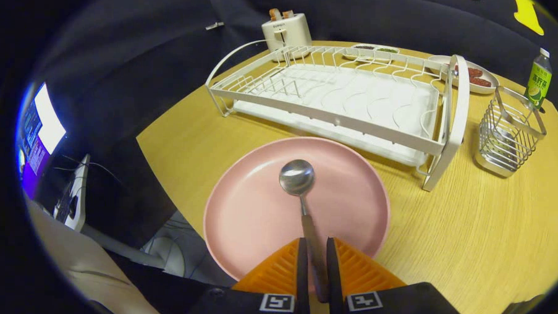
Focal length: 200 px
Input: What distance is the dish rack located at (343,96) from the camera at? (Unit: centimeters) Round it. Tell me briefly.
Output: In this image, the depth of the dish rack located at (343,96) is roughly 35 cm.
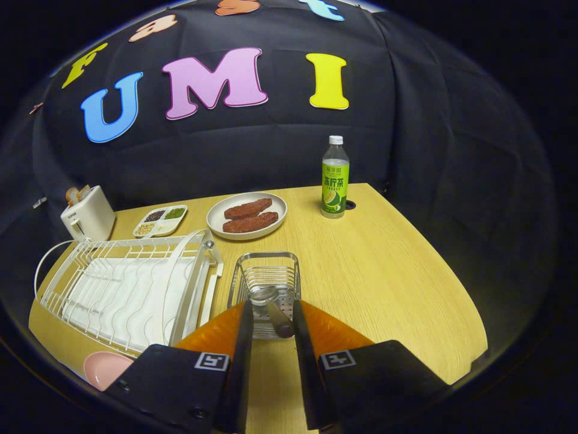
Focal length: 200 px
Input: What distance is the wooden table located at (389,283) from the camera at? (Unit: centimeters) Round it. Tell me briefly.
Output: In this image, the depth of the wooden table located at (389,283) is roughly 28 cm.
